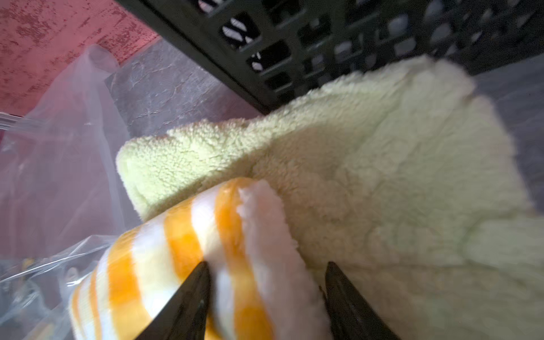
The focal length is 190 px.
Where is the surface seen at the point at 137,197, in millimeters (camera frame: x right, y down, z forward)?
(-93, 20, 134)

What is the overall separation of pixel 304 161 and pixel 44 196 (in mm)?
724

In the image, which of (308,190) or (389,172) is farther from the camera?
(308,190)

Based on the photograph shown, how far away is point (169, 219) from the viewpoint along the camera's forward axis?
9.7cm

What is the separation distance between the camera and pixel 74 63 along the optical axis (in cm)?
40.6

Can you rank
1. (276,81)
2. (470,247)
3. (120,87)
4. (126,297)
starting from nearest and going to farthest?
(470,247) → (126,297) → (276,81) → (120,87)

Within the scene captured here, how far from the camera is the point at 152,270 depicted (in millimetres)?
91

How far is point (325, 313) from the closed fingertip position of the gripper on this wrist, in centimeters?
2.8

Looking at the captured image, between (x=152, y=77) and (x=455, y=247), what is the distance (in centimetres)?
42.0

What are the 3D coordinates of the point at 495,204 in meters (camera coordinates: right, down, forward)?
(0.082, 0.012, 0.069)

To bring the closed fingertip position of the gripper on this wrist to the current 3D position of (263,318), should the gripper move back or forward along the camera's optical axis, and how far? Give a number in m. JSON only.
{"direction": "back", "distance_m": 0.025}

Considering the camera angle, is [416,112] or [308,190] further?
[308,190]

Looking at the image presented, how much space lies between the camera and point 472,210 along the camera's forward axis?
0.233 ft

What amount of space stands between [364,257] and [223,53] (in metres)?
0.113

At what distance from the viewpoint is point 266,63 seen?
0.105m

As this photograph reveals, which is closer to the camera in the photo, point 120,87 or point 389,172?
point 389,172

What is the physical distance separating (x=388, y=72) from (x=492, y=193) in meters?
0.062

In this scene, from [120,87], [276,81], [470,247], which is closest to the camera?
[470,247]

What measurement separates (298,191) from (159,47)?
1.231 ft

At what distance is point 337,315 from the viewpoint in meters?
0.078

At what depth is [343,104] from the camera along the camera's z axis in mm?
101

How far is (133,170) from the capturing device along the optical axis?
0.426 feet

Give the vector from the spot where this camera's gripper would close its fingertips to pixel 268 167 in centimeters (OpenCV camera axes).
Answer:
(-0.1, -5.1, 2.4)

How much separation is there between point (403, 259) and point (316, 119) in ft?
0.241

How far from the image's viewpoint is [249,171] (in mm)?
125

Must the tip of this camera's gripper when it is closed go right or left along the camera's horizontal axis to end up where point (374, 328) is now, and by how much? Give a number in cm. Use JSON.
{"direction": "right", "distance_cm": 3.2}

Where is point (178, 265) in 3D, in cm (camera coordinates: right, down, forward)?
(-4.2, 4.2, 8.8)
